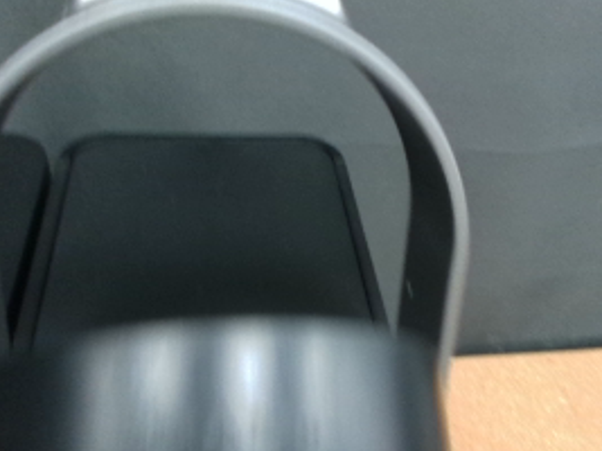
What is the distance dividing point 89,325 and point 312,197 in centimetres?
10.2

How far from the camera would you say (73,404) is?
0.380ft

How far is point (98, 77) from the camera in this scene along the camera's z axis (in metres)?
0.425

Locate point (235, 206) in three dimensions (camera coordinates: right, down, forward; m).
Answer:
(-0.026, -0.008, 0.272)

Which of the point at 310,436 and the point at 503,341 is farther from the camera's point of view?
the point at 503,341

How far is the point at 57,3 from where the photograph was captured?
40.2 centimetres

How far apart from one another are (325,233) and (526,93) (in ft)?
0.969

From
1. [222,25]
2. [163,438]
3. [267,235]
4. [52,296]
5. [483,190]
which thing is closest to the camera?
[163,438]

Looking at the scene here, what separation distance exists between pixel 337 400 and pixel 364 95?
1.250 ft

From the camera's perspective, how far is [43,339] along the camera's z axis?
21.8 centimetres

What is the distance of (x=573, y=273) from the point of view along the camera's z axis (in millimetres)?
607

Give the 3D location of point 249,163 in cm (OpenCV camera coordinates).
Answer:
(-2.2, -2.6, 29.4)

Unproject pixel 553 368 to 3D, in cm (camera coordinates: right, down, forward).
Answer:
(22.6, 12.8, 61.4)

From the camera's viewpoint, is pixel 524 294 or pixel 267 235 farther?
pixel 524 294

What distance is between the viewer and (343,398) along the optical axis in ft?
0.400

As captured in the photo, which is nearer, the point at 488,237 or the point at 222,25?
the point at 222,25

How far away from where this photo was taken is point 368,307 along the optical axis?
0.239m

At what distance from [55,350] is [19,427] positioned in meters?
0.015

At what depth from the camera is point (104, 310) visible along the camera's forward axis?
0.229 metres

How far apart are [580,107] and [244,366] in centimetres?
46.8

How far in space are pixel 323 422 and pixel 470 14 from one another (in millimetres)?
398

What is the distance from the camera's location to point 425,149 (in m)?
0.159

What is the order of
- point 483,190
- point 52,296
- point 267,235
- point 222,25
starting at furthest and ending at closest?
point 483,190 > point 222,25 > point 267,235 > point 52,296
